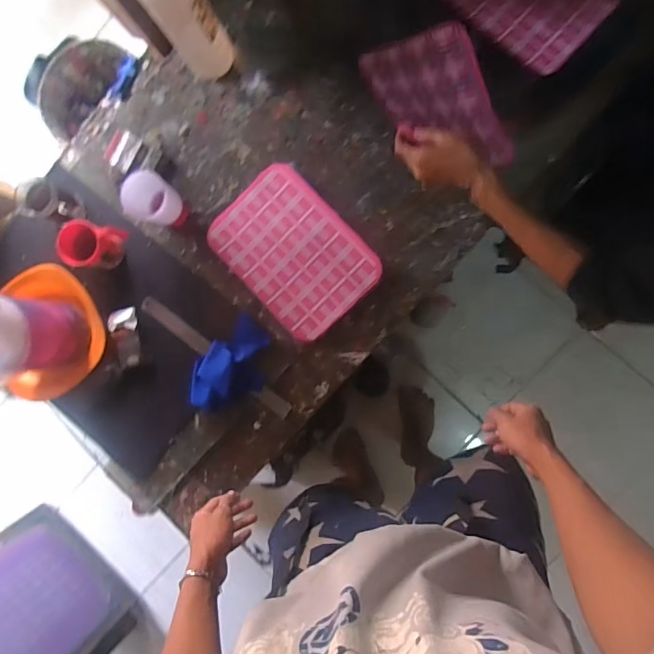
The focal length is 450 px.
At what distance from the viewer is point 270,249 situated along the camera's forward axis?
0.802 m

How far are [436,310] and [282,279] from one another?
55.7cm

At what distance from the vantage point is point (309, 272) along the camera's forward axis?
0.788m

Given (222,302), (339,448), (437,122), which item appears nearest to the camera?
(437,122)

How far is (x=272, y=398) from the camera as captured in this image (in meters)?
0.800

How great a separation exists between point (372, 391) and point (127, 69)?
105.5cm

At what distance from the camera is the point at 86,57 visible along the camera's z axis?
1285 millimetres

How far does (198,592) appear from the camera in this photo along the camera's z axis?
20.39 inches

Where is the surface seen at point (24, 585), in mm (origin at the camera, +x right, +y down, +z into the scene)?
(-935, 799, 1402)

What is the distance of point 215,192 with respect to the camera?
0.824 m

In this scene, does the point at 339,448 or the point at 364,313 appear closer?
the point at 364,313

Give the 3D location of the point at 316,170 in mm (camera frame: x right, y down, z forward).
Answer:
(-19, -281, 816)

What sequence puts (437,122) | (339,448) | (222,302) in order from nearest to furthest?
1. (437,122)
2. (222,302)
3. (339,448)

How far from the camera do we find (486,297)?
1432mm

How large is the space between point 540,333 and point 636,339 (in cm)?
73.7

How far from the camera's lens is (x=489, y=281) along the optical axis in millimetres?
1421

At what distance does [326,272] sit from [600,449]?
3.650 ft

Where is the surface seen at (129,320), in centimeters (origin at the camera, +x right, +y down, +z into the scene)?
(-35.3, -1.1, 80.9)

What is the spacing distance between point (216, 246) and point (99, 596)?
1360 mm

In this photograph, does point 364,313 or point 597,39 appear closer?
point 364,313

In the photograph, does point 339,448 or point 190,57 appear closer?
point 190,57

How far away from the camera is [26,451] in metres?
1.749

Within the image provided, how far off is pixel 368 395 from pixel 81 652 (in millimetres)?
1187
